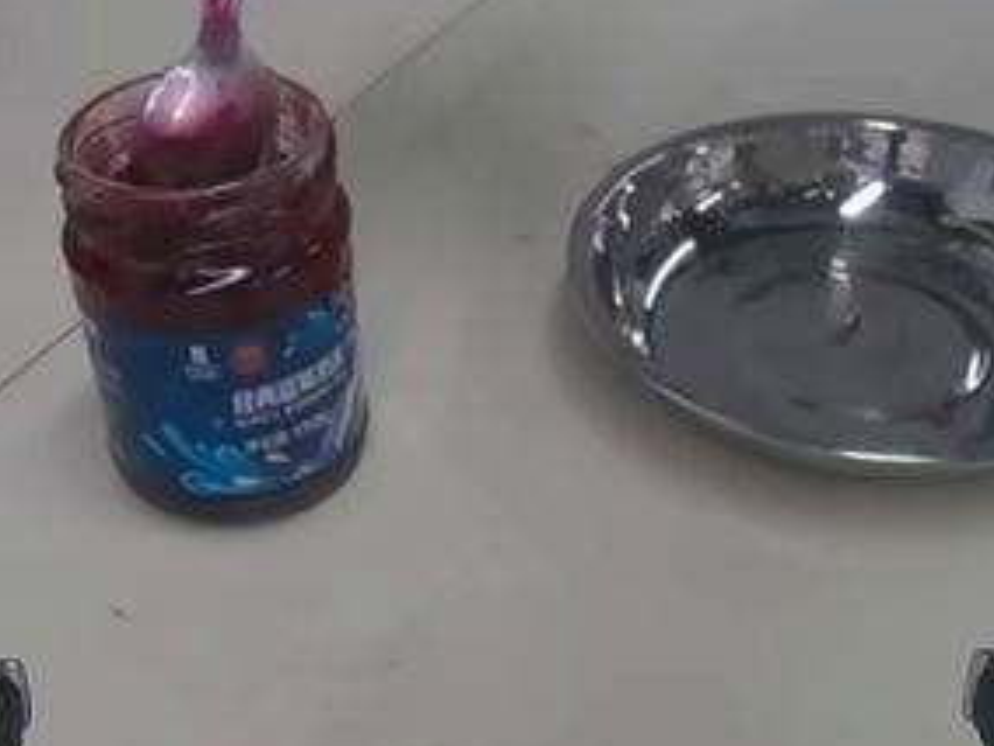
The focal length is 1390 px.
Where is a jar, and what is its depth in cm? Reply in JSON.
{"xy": [215, 288], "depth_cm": 25.3}
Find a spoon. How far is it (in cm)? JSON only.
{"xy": [215, 106], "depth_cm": 26.3}
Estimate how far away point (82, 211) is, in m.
0.253
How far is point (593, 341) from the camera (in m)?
0.335
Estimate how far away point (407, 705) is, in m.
0.258
